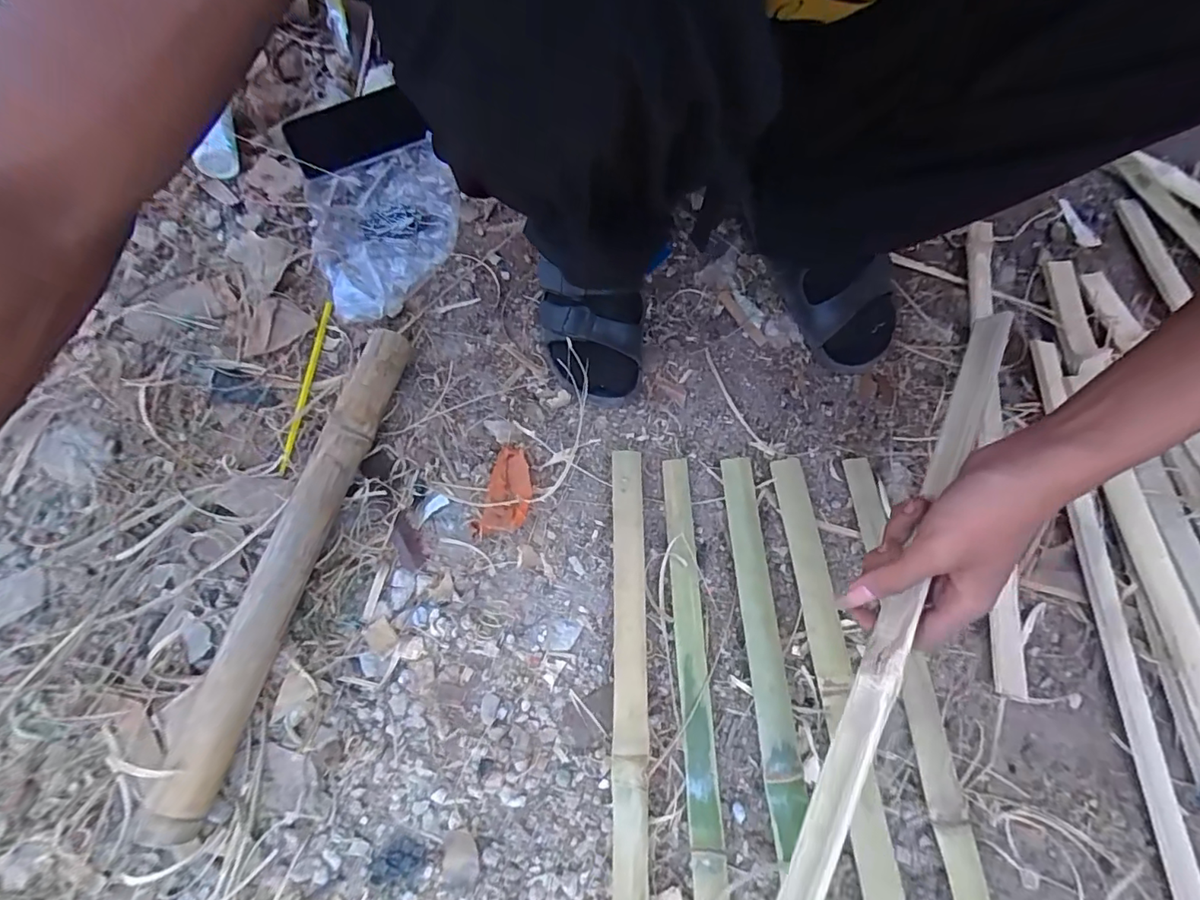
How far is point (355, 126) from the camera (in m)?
0.634
